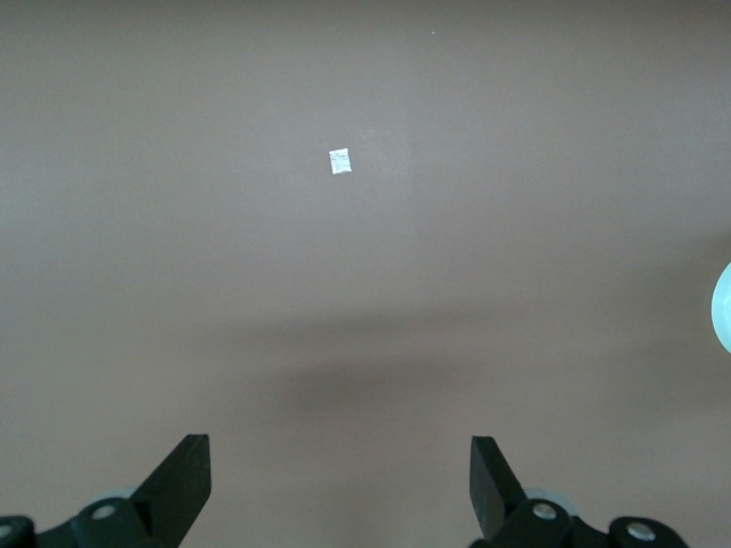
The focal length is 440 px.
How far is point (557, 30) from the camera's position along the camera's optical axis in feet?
1.813

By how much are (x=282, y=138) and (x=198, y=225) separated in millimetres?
157

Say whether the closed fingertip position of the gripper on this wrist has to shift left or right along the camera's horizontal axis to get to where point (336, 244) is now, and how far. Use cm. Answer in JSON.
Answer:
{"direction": "left", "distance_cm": 3.2}

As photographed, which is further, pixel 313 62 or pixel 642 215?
pixel 642 215

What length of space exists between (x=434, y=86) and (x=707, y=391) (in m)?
0.569

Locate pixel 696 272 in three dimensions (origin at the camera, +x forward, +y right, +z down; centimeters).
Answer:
(59.8, 44.6, -0.9)

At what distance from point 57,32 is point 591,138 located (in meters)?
0.680

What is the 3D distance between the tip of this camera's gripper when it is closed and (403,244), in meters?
0.435

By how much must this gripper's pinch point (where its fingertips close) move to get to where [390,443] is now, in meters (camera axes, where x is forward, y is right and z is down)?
(0.454, 0.040, 0.168)

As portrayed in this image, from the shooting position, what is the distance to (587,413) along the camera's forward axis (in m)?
0.620

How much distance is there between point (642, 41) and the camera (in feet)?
1.827

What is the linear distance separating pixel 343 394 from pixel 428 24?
49.2 cm

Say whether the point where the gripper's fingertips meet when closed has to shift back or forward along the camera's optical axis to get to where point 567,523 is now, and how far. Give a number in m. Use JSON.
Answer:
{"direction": "back", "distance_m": 0.065}

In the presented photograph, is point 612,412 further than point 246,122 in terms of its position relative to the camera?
Yes

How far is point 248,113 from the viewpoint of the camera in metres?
0.556

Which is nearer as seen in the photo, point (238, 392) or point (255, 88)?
point (255, 88)

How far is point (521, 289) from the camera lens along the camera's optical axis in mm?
595

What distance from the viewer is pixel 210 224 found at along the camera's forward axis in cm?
57.3

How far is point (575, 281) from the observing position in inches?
23.43

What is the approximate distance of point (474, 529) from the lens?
638 mm

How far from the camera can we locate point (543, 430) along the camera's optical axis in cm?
62.2

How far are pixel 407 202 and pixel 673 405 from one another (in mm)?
476

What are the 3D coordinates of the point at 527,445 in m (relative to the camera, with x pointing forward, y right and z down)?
(0.624, 0.224, 0.237)

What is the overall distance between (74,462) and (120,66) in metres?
0.534

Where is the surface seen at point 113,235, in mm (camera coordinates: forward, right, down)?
(572, -332, -56)
